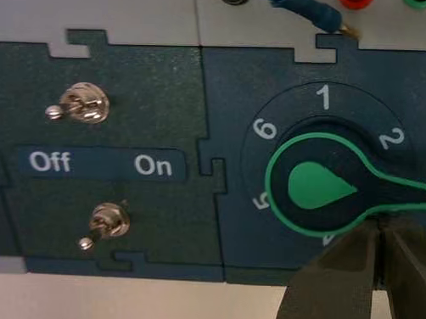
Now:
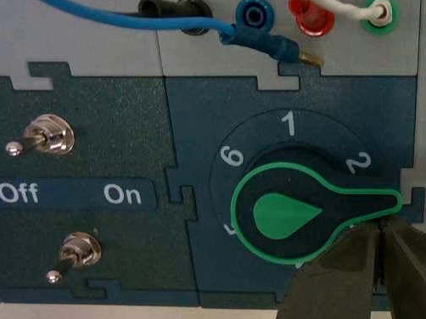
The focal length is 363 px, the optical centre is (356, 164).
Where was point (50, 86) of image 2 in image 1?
[87, 54]
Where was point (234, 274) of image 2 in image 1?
[261, 250]
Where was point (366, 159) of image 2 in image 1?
[399, 136]
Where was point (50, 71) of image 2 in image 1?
[88, 39]
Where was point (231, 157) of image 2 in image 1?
[264, 130]
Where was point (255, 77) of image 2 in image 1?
[292, 49]
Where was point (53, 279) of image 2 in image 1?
[85, 246]
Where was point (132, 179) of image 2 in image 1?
[164, 150]
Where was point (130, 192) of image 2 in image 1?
[161, 163]
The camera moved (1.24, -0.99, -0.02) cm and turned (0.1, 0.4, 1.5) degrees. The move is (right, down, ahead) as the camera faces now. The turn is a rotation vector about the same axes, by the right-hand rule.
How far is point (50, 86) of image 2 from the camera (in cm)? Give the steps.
Match in image 1: (87, 54)
Lens distortion: too large to triangulate
Estimated depth ~ 14.2 cm
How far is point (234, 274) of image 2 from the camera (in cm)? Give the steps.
Match in image 1: (261, 250)
Lens distortion: small
Corrected for the turn = (261, 250) rotated by (-0.1, -0.4, -1.5) degrees = (261, 253)
Parallax in x = 261 - 234 = 27 px
Pixels from centre = 261 - 356 = -95 px
Depth = (focal length * move right - pixels from centre * move ahead) / parallax = (363 * 1.24 - (-95) * (-0.02)) / 27 = (450.12 - 1.9) / 27 = 448.22 / 27 = 16.6 cm
